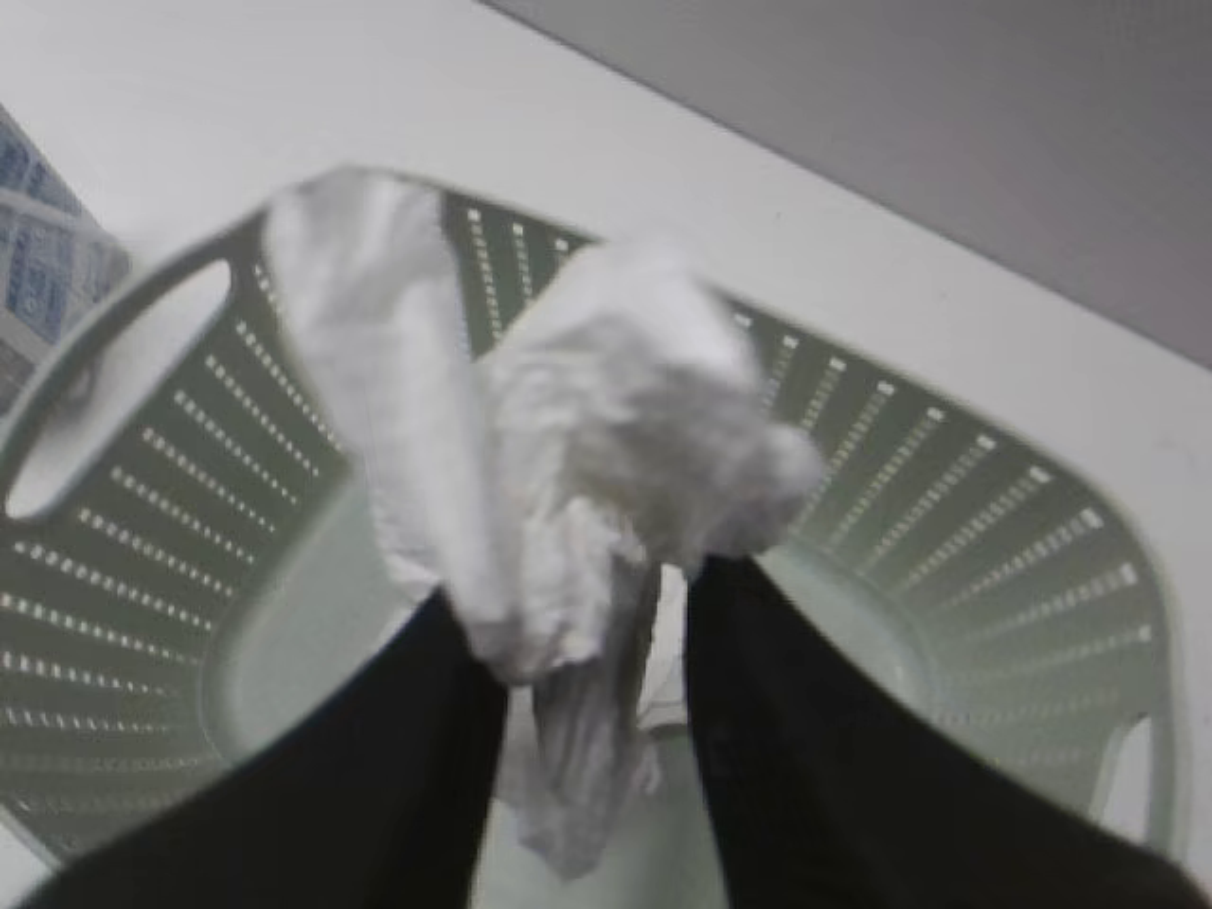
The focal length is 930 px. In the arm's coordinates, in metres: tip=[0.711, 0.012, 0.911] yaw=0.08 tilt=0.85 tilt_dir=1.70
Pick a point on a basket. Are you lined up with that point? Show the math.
Basket: pixel (199, 588)
Spot straight below the gripper: (622, 730)
Offset right in the image ≈ -0.105 m
Offset up in the image ≈ 0.031 m
Image right, in the arm's axes = (cos(yaw), sin(yaw)) = (cos(0.08), sin(0.08)) = (0.997, 0.080)
Image up, in the arm's axes = (-sin(yaw), cos(yaw)) = (-0.080, 0.997)
Move = offset right × image right + offset up × image up = -0.105 × (0.997, 0.080) + 0.031 × (-0.080, 0.997) = (-0.107, 0.023) m
Target = tip + move = (0.711, 0.012) + (-0.107, 0.023) = (0.604, 0.035) m
Length of the move = √((-0.107)² + 0.023²) = 0.109 m
Lined up (within 0.02 m)? 0.109 ≥ 0.02, so no
